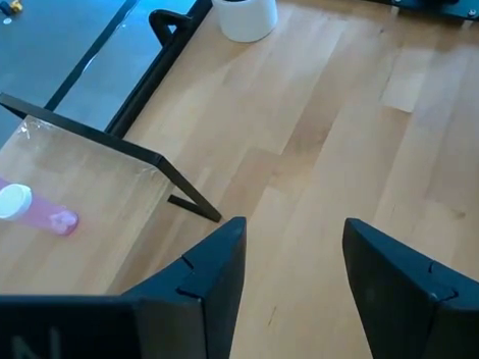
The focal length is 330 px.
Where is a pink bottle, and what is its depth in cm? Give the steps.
Location: (21, 206)
Opposite edges: (31, 226), (39, 196)
Size in pixels = √((39 − 31)² + (226 − 196)²) = 31 px
Real size ≈ 2.4 cm
Depth = focal length × real size / size in pixels = 330 × 2.4 / 31 = 25.5 cm
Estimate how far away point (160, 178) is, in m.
0.297
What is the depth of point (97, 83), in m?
1.825
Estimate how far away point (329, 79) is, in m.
0.494
